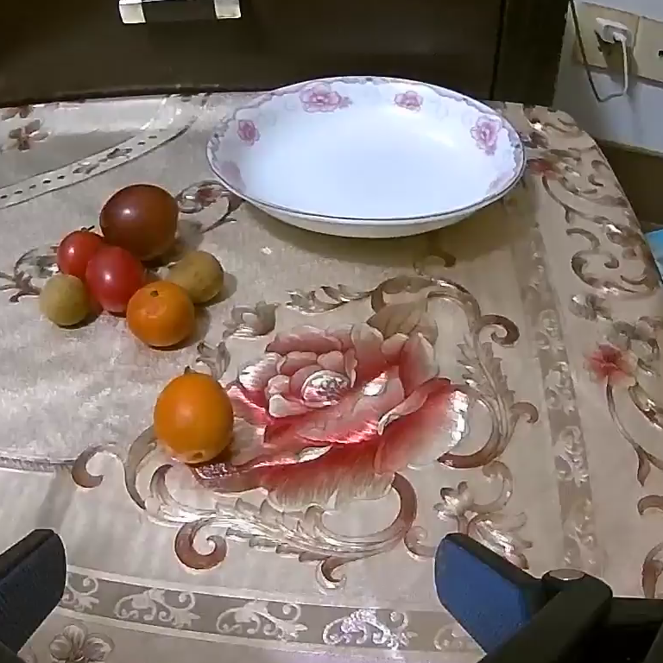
- Suppose the arm on whichever side of the frame is closer handles the orange at (193,417). Is that the left-side arm?
- Yes.
- Does the part of the flowery cloth at (491,378) lie within pixel columns width / 2 to width?
- Yes.
